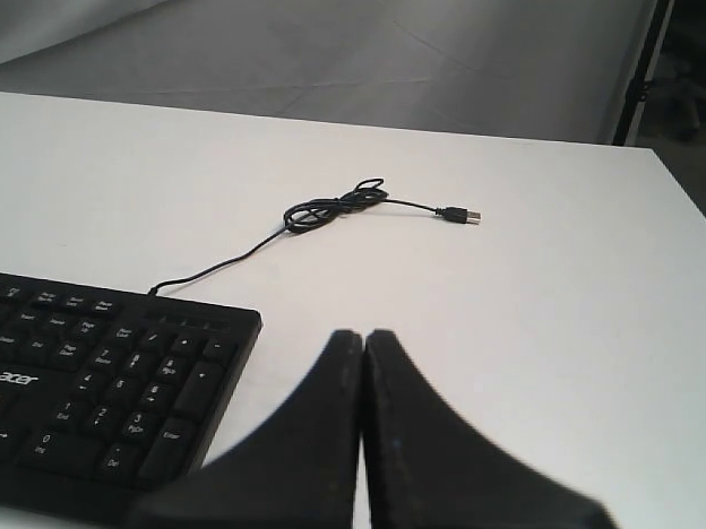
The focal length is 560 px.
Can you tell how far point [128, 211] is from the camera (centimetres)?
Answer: About 45.4 centimetres.
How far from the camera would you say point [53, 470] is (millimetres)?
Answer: About 247 millimetres.
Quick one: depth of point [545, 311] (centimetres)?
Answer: About 38.0 centimetres.
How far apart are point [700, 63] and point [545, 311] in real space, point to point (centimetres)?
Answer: About 289.4 centimetres.
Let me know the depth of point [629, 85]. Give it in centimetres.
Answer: About 94.8 centimetres.
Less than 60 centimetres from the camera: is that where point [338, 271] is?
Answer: Yes.
